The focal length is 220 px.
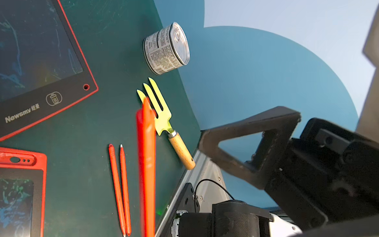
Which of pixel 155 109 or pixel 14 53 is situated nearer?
pixel 14 53

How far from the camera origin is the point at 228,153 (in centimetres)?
17.8

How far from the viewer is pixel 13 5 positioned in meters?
0.19

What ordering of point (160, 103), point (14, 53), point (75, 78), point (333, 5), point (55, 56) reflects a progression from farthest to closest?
point (333, 5)
point (160, 103)
point (75, 78)
point (55, 56)
point (14, 53)

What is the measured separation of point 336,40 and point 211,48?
0.24 m

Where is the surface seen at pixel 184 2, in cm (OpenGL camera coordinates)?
(-1.5, 24.5, -51.2)

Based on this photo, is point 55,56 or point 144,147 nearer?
point 144,147

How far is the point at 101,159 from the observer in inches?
10.15

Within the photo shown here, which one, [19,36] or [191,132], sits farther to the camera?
[191,132]

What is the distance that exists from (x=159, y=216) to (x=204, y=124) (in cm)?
31.8

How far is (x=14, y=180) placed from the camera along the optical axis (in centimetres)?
16.2

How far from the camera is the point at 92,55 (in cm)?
27.6

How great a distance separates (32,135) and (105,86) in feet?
0.41

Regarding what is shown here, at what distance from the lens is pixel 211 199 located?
0.57 metres

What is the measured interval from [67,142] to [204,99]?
420 mm

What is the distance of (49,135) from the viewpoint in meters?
0.20

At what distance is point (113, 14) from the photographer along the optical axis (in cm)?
33.5

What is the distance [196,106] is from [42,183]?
45.9 cm

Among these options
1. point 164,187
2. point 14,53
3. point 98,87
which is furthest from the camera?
point 164,187

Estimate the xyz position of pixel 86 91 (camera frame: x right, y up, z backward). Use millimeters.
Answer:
(-130, 31, -255)

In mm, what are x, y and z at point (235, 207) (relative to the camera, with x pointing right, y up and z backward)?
(68, -129, -354)

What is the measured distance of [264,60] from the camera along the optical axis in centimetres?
54.3

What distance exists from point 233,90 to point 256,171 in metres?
0.41
